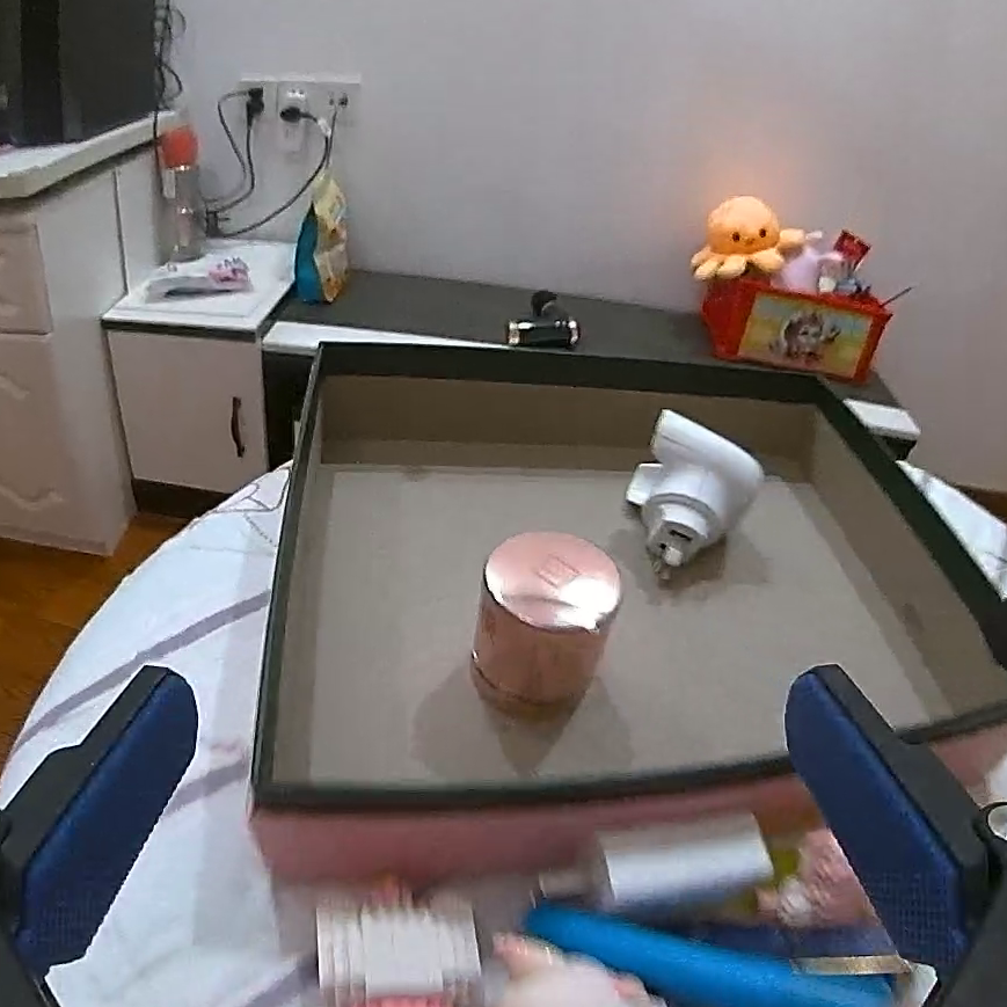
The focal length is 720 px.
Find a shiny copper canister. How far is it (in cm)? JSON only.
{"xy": [549, 590], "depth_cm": 22.2}
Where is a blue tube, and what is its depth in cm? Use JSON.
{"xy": [756, 992], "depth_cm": 12.7}
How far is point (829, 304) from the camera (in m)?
1.165
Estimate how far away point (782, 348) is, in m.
1.224
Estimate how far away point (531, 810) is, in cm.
16.8
